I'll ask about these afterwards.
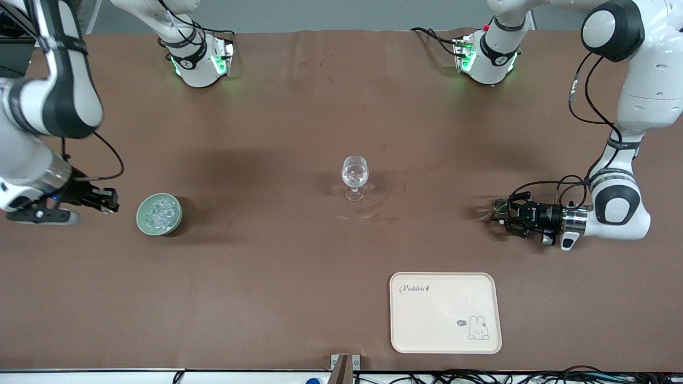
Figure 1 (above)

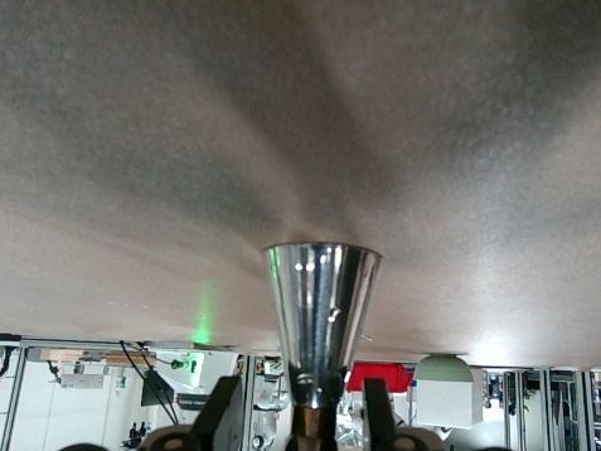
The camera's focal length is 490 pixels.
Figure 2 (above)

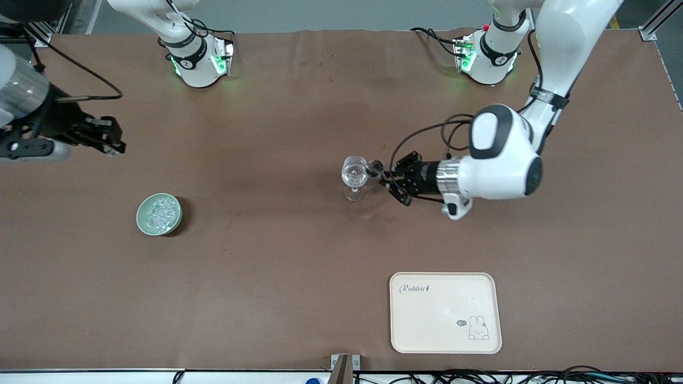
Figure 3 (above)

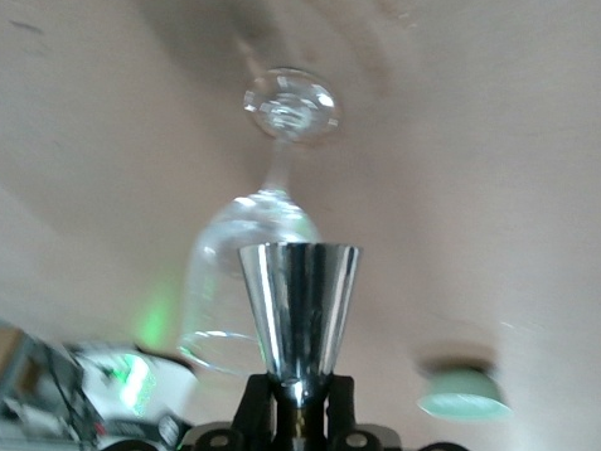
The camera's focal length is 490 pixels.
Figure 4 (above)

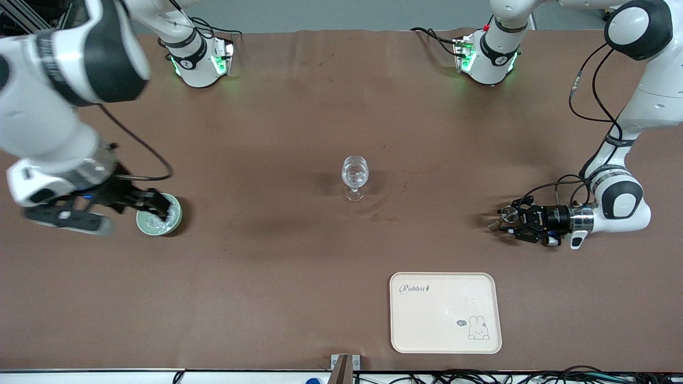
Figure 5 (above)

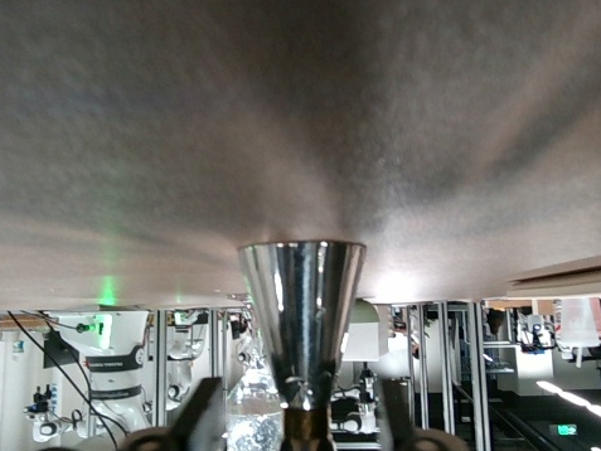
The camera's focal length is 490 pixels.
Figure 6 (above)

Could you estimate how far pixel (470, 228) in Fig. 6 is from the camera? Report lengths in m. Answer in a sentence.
Seen from the camera, pixel (470, 228) in Fig. 6 lies at a depth of 0.129m.
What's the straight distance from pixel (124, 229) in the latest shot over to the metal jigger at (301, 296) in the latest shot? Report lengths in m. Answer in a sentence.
From pixel (124, 229) in the latest shot to the metal jigger at (301, 296) in the latest shot it is 0.051m.
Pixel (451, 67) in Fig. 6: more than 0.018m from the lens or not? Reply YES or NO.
YES
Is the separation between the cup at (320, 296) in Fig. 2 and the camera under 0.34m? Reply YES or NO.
YES
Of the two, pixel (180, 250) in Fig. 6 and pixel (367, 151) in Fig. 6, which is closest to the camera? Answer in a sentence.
Of pixel (180, 250) in Fig. 6 and pixel (367, 151) in Fig. 6, nearest the camera position is pixel (367, 151) in Fig. 6.
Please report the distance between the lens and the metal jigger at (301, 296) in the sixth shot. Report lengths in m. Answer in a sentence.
The depth at the metal jigger at (301, 296) in the sixth shot is 0.139m.
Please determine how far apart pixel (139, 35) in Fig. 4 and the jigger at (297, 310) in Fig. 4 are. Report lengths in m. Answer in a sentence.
Pixel (139, 35) in Fig. 4 and the jigger at (297, 310) in Fig. 4 sit about 0.269m from each other.
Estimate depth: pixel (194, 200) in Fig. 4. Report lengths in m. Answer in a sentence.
From where the picture was taken, pixel (194, 200) in Fig. 4 is about 0.486m away.
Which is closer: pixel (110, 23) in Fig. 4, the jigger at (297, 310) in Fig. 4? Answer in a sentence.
Pixel (110, 23) in Fig. 4 and the jigger at (297, 310) in Fig. 4 differ in depth, and the closer of them is the jigger at (297, 310) in Fig. 4.
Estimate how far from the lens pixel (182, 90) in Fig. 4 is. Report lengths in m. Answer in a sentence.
Pixel (182, 90) in Fig. 4 appears at a camera distance of 0.371m.
